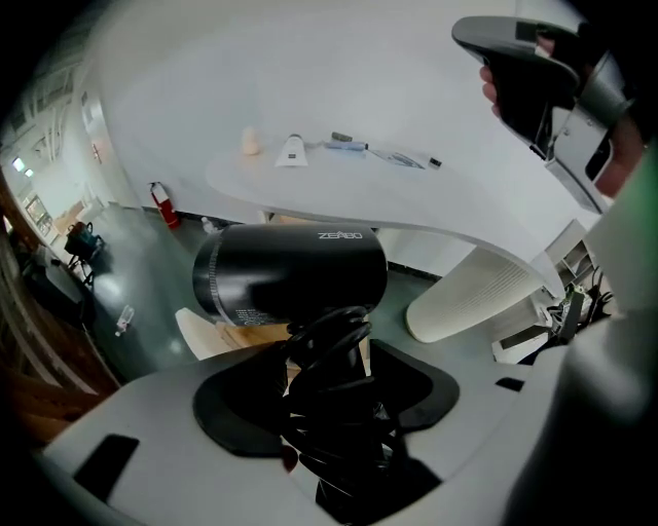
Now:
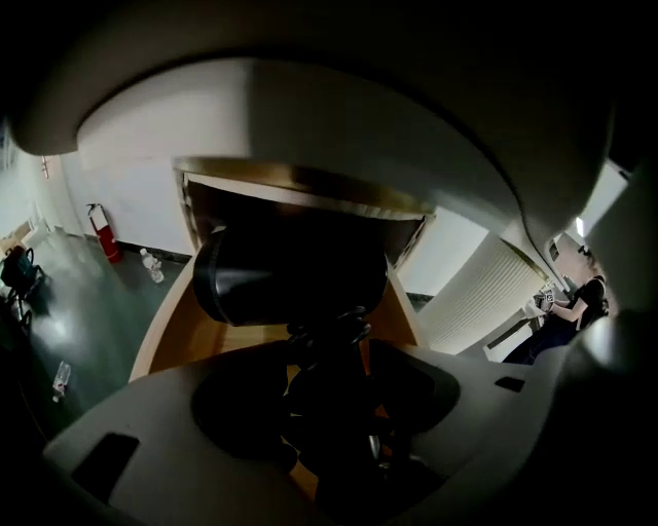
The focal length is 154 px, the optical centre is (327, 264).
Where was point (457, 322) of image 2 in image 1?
[448, 303]
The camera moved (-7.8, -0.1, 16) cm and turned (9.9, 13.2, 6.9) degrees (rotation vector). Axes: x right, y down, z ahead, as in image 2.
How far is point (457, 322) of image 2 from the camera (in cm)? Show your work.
Same point in image 1: (448, 303)
Lens distortion: too large to triangulate
Depth ≈ 44.6 cm
